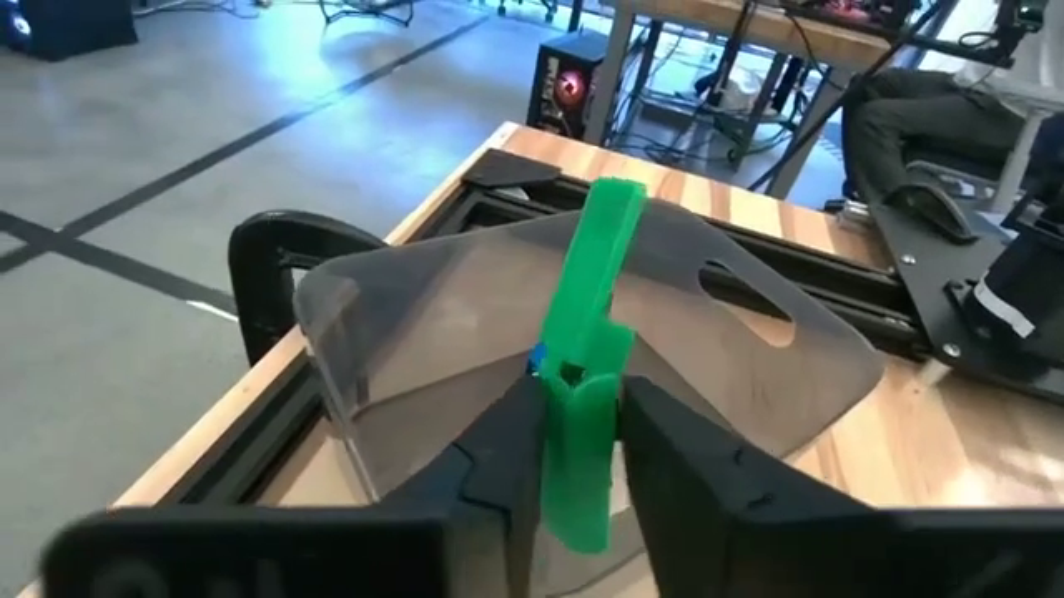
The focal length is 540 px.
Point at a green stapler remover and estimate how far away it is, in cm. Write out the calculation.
Location: (586, 374)
Edge pixels: (561, 540), (607, 179)
Apparent size = sqrt((607 - 561)**2 + (540 - 179)**2) = 364 px
Physical size ~ 7.2 cm
Distance = focal length * physical size / apparent size = 540 * 7.2 / 364 = 10.7 cm
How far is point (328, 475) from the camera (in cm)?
21.9
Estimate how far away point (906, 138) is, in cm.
172.7
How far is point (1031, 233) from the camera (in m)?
0.30
